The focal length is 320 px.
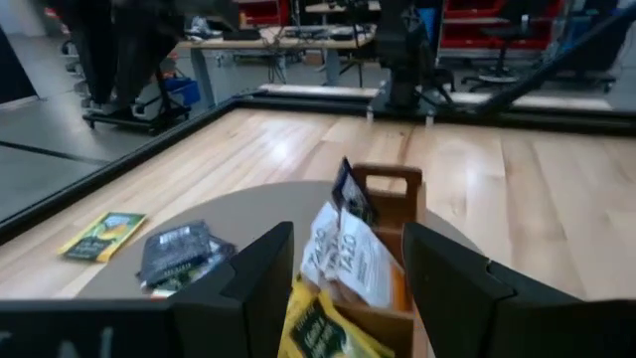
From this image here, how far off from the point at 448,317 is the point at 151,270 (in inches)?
11.79

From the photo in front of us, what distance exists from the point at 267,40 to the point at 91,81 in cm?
188.1

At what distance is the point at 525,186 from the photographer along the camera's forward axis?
0.393 m

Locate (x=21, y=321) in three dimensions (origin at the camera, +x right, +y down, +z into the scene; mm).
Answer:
(-32, 15, 34)

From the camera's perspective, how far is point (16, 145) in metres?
2.860

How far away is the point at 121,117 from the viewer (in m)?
2.886

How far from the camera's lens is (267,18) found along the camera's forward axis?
431.8 centimetres

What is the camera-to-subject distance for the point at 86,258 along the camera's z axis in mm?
329

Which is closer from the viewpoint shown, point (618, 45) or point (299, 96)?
point (299, 96)

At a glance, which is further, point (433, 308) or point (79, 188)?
point (79, 188)

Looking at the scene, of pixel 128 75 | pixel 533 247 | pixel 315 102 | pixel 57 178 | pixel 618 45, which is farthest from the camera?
pixel 618 45

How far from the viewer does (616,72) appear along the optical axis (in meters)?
3.138

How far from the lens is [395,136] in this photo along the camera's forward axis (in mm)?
540

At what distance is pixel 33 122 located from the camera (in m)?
3.344

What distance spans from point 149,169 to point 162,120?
2.734 metres

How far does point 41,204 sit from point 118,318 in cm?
48.5

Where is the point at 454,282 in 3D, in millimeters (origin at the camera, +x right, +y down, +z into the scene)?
(30, 23, 72)
